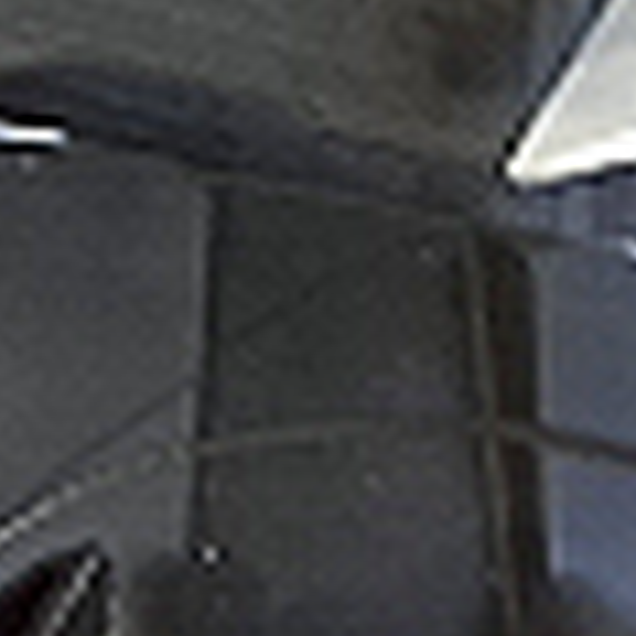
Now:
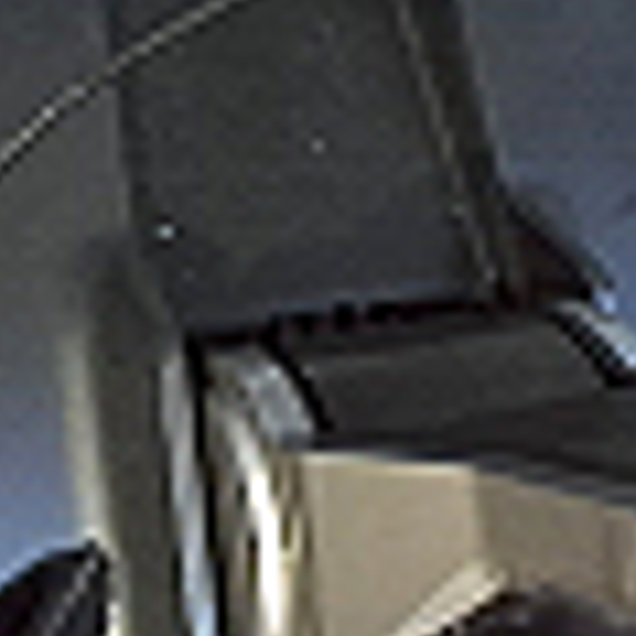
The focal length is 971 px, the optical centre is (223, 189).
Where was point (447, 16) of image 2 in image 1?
[525, 380]
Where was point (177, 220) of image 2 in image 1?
[223, 543]
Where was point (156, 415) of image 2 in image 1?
out of view
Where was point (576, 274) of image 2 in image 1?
out of view
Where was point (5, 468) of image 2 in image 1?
out of view
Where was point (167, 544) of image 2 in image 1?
out of view
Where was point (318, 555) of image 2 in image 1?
out of view
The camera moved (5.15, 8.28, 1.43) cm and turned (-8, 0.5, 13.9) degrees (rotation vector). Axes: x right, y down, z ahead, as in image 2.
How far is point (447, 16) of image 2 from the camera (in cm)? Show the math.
Match in image 1: (525, 380)
Lens distortion: small
With the camera's turn undone = (525, 380) rotated by (8, -0.5, -13.9) degrees = (532, 168)
Shift in y = 168 - 16 = 152 px
Pixels from centre = 168 - 189 = -21 px
Depth = (focal length * move down - pixels from centre * move ahead) / shift = (971 * 8.28 - (-21) * 1.43) / 152 = (8039.88 - (-30.03)) / 152 = 8069.91 / 152 = 53.1 cm
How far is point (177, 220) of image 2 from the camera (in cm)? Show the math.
Match in image 1: (223, 543)
Lens distortion: small
With the camera's turn undone = (223, 543) rotated by (8, -0.5, -13.9) degrees = (280, 388)
Shift in y = 388 - 220 = 168 px
Pixels from centre = 388 - 189 = 199 px
Depth = (focal length * move down - pixels from centre * move ahead) / shift = (971 * 8.28 - 199 * 1.43) / 168 = (8039.88 - 284.57) / 168 = 7755.31 / 168 = 46.2 cm
